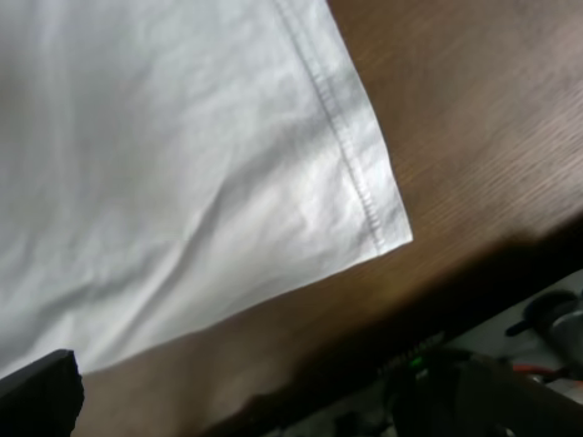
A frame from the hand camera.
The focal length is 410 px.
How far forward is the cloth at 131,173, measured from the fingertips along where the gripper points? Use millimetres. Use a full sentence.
Only counting the approach direction, the cloth at 131,173 is forward of the fingertip plane by 141 mm.
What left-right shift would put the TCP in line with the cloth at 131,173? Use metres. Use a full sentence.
To line the gripper up with the cloth at 131,173, it needs to move 0.076 m left.
